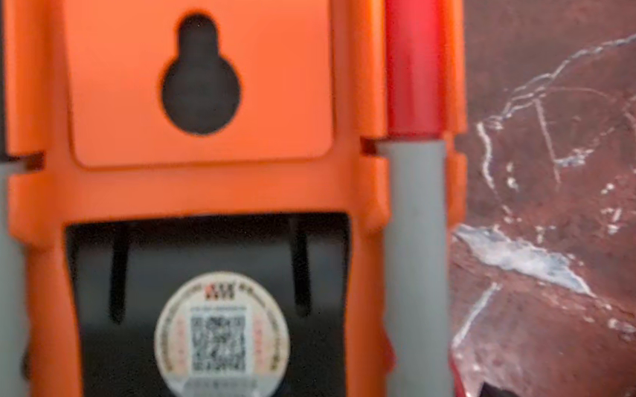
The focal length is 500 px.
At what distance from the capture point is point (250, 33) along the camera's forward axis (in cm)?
6.9

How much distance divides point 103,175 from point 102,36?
19 millimetres

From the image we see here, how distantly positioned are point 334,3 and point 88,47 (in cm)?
3.6

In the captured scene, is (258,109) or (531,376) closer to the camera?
(258,109)

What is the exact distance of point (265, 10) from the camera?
0.069 metres

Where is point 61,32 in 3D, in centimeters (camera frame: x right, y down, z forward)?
(-3.8, -2.3, 6.6)

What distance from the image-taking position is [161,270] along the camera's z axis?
7.6cm

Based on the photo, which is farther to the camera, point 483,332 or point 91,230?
point 483,332

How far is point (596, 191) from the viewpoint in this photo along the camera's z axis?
0.132 metres

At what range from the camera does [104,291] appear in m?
0.075

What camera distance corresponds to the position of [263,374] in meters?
0.079

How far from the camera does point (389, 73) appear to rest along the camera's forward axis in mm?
67

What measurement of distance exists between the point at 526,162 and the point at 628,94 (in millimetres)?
28

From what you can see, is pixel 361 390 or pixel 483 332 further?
pixel 483 332

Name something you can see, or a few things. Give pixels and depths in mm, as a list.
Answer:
- orange meter [198, 56]: 70 mm

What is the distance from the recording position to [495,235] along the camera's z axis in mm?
129

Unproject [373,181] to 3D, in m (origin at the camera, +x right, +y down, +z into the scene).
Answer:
(0.007, -0.002, 0.069)
